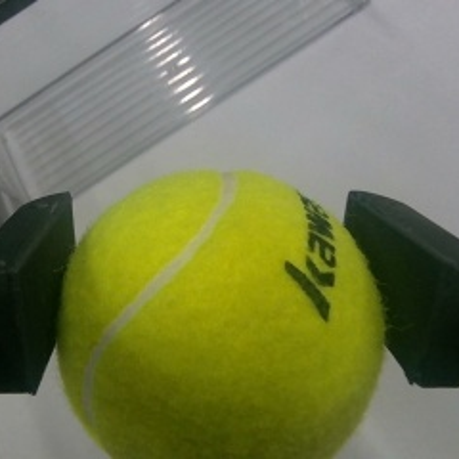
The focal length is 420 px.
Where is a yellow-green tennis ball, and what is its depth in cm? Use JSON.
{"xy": [220, 320], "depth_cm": 6.5}
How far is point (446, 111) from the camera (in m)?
0.211
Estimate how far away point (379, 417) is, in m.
0.159
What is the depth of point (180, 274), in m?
0.068
